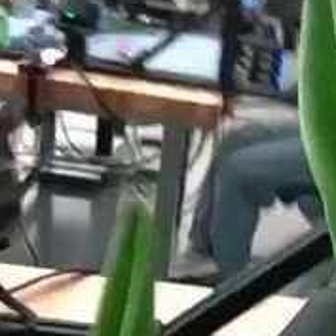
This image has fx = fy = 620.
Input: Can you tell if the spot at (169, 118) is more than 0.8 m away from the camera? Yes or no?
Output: yes
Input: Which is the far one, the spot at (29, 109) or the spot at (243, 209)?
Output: the spot at (243, 209)
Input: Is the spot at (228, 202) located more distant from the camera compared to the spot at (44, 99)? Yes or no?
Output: yes
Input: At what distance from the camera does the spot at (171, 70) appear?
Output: 1.59 m
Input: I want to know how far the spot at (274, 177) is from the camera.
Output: 1.79 m
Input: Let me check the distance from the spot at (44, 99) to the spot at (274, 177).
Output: 0.68 m
